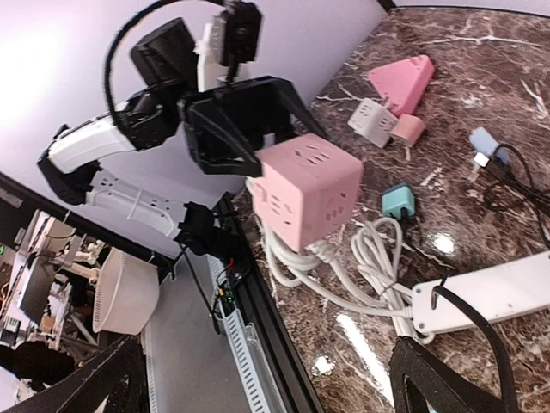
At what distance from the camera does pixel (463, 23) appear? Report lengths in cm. 41.4 centimeters
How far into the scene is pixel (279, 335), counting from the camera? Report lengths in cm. 44.4 centimeters
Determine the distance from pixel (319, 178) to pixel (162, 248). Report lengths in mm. 759 millimeters
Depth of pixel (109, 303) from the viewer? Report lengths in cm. 89.7 centimeters
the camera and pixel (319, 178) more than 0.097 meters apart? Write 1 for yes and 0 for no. 1
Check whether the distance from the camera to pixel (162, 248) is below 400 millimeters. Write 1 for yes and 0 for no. 0
